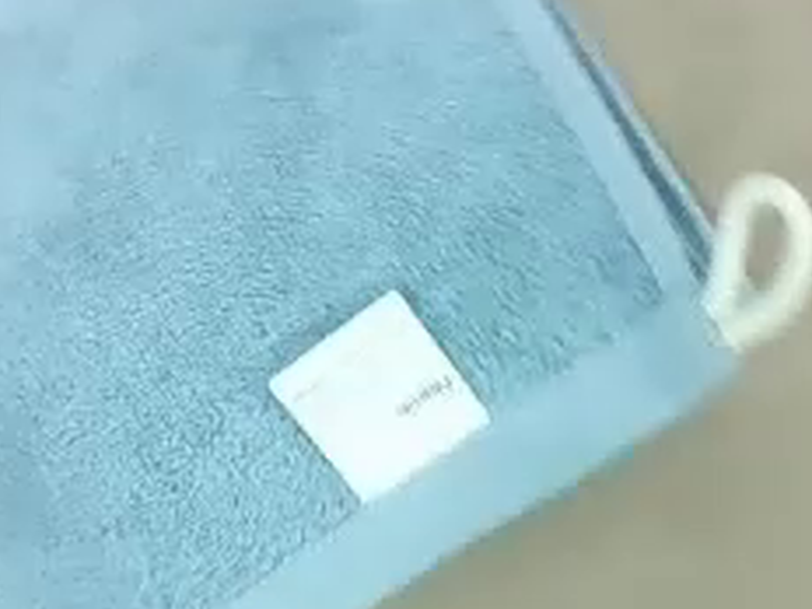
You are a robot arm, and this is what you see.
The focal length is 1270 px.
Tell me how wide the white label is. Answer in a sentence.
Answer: I'd estimate 1.2 inches.
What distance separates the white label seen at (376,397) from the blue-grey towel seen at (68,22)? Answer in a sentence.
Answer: That's roughly 3.8 inches.
